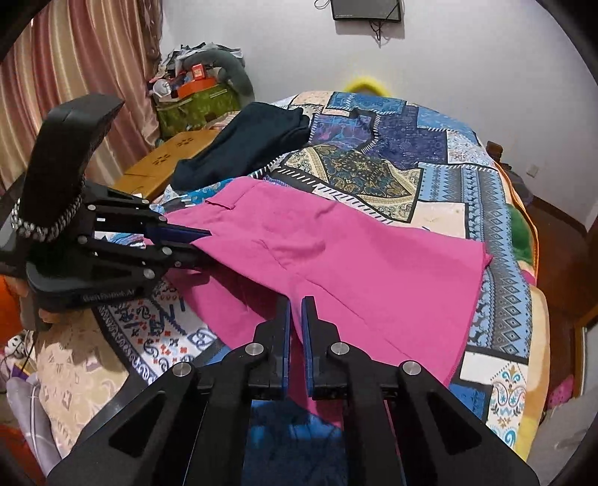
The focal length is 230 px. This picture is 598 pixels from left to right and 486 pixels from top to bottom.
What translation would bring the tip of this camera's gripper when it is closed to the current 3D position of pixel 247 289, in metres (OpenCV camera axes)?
(-0.034, -0.006, 0.037)

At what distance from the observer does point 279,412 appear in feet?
0.36

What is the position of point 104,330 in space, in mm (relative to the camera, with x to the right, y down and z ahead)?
(-145, 64, 126)

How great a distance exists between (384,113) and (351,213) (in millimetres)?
522

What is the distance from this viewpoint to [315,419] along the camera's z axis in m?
0.11

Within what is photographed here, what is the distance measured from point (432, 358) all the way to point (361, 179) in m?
0.32

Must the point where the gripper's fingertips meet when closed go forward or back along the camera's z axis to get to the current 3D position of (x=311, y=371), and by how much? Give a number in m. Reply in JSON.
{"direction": "back", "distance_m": 0.058}

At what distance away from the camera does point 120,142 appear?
4.050 ft

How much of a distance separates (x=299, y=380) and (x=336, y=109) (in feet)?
2.41

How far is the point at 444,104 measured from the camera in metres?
0.96

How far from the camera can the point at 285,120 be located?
484 mm

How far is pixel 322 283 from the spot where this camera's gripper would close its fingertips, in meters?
0.07

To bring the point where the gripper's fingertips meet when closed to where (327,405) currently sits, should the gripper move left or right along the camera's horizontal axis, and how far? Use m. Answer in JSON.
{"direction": "right", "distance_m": 0.019}

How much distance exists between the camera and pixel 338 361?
72mm

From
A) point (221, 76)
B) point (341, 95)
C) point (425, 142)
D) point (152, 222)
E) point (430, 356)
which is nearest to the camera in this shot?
point (430, 356)

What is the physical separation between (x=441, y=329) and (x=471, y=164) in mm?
409

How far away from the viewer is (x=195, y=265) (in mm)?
164

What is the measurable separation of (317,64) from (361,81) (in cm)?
30.7

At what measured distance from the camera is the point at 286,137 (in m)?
0.44

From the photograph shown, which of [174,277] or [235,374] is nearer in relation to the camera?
[235,374]

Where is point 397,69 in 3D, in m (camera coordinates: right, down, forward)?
(0.626, -1.053, 0.953)

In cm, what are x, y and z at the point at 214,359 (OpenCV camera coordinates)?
(-4.9, 7.0, 12.9)

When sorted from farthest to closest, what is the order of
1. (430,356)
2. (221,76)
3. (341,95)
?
(221,76), (341,95), (430,356)

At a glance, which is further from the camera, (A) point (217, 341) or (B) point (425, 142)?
(B) point (425, 142)

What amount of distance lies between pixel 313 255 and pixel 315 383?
6.05 inches

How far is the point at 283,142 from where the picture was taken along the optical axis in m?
0.43
